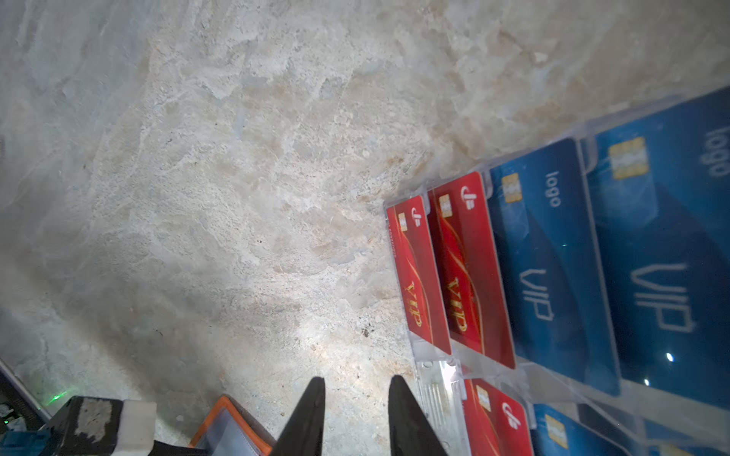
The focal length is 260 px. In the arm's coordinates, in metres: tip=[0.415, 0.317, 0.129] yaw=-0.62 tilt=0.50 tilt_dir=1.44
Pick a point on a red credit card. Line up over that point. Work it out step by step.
Red credit card: pixel (495, 417)
Going straight down, the gripper lands at: (384, 310)
Gap right in the image ≈ 0.065 m
Gap up in the image ≈ -0.035 m
Image right, in the arm's axes = (cos(yaw), sin(yaw)) = (cos(-0.62), sin(-0.62)) = (0.814, -0.581)
Image up, in the arm's axes = (-sin(yaw), cos(yaw)) = (0.581, 0.814)
Move = gap right × image right + gap up × image up = 0.065 × (0.814, -0.581) + (-0.035) × (0.581, 0.814) = (0.033, -0.066) m
Goal = tip + move = (0.415, 0.317) + (0.033, -0.066) = (0.448, 0.251) m
Distance to move = √(0.033² + (-0.066)²) = 0.074 m
Lined up to begin with (within 0.02 m)? 0.074 ≥ 0.02, so no
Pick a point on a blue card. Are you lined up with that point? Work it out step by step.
Blue card: pixel (538, 206)
Going straight down, the gripper lands at: (384, 310)
Gap right in the image ≈ 0.070 m
Gap up in the image ≈ 0.064 m
Image right, in the arm's axes = (cos(yaw), sin(yaw)) = (cos(-0.62), sin(-0.62)) = (0.814, -0.581)
Image up, in the arm's axes = (-sin(yaw), cos(yaw)) = (0.581, 0.814)
Move = gap right × image right + gap up × image up = 0.070 × (0.814, -0.581) + 0.064 × (0.581, 0.814) = (0.094, 0.011) m
Goal = tip + move = (0.415, 0.317) + (0.094, 0.011) = (0.509, 0.328) m
Distance to move = √(0.094² + 0.011²) = 0.095 m
Lined up (within 0.02 m)? 0.095 ≥ 0.02, so no
